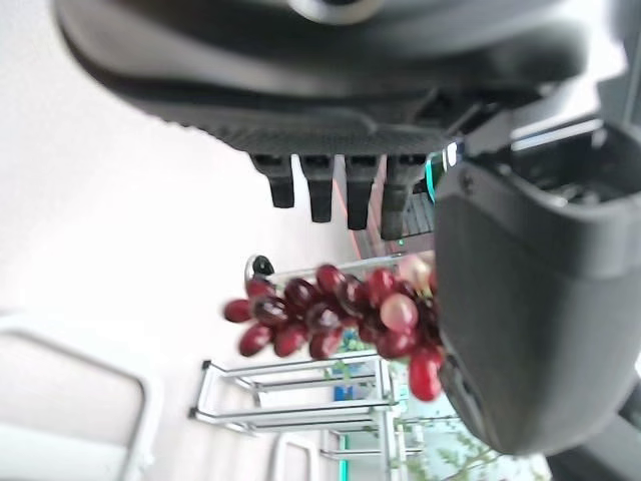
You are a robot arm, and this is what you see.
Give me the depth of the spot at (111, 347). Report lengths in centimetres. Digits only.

80.3

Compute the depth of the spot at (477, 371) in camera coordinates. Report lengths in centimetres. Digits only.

7.6

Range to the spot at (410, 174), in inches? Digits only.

4.0

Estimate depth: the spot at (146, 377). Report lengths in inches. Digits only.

34.9

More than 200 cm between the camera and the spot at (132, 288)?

no

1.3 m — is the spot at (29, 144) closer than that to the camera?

yes

